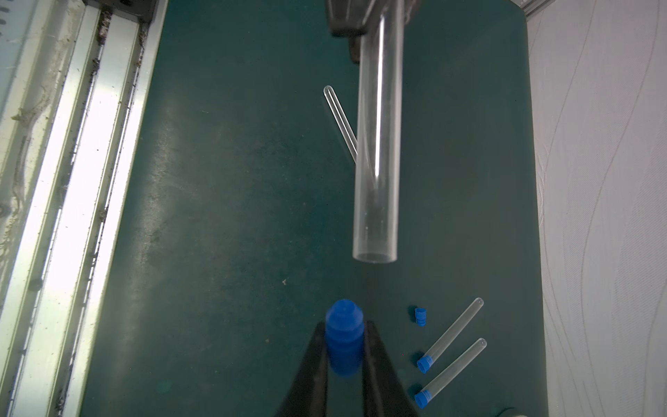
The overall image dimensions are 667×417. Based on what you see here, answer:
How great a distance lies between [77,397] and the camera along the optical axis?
196 mm

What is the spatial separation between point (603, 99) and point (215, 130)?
72.1 centimetres

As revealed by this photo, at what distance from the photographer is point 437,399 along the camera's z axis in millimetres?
356

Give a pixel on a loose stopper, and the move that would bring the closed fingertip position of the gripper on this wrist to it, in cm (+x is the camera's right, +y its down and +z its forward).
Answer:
(419, 316), offset (11.7, 10.9, 26.0)

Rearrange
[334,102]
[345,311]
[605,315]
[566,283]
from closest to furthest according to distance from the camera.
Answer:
[345,311] < [334,102] < [605,315] < [566,283]

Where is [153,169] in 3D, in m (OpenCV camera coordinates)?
(-0.192, -0.033, 0.238)

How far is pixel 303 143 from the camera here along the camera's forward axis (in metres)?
0.31

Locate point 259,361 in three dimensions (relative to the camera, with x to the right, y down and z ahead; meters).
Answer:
(-0.091, 0.163, 0.259)

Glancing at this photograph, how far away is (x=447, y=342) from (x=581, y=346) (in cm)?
31.3

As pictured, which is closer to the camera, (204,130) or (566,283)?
(204,130)

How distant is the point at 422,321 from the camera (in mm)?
357

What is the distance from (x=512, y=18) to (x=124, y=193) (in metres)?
0.86

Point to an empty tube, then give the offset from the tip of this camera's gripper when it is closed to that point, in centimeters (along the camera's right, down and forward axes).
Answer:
[339,119], offset (-0.3, -16.4, 24.5)

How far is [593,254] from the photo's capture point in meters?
0.46

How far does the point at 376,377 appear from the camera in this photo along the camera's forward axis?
66 millimetres

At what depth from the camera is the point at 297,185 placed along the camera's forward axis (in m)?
0.30

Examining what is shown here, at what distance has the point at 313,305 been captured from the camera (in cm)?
29.2

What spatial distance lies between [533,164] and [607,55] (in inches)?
9.13

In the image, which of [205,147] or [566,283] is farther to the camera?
[566,283]

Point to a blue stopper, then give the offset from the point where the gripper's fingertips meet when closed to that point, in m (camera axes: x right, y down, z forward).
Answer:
(345, 335), offset (0.001, -0.008, -0.015)
